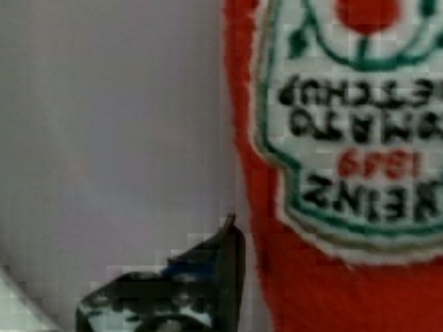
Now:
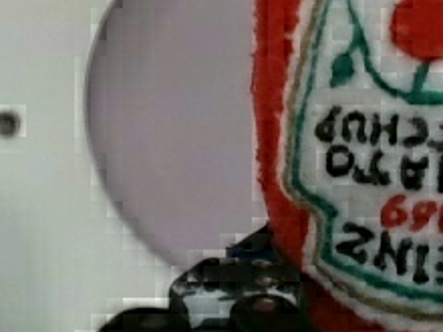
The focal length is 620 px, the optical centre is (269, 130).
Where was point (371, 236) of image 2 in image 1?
moved
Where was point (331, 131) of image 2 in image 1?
moved
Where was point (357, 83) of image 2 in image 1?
moved
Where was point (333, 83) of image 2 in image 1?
moved
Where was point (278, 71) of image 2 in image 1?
moved
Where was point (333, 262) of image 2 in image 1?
moved
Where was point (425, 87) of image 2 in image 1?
moved
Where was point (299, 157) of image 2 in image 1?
moved
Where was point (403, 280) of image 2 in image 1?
moved
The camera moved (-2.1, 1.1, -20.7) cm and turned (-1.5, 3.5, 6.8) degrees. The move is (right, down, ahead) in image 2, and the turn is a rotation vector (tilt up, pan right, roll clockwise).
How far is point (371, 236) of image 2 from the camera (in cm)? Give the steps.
Same point in image 1: it moved, so can't triangulate
Depth by eye ~ 13.0 cm
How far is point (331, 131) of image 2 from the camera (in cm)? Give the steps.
Same point in image 1: it moved, so can't triangulate
Depth by eye ~ 13.0 cm
